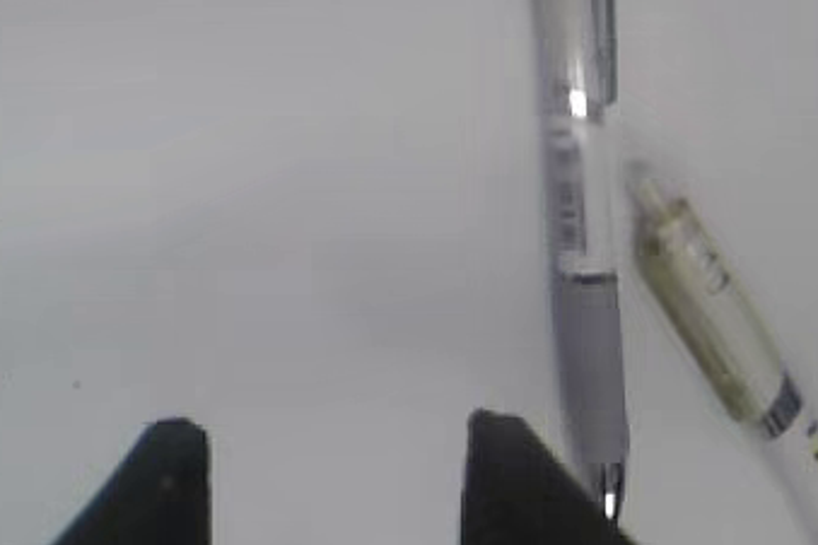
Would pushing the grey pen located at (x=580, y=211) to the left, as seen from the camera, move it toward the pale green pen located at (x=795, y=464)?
no
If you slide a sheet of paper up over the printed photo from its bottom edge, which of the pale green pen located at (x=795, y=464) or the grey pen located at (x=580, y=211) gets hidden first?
the pale green pen
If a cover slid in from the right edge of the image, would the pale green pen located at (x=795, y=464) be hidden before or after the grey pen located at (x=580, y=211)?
before
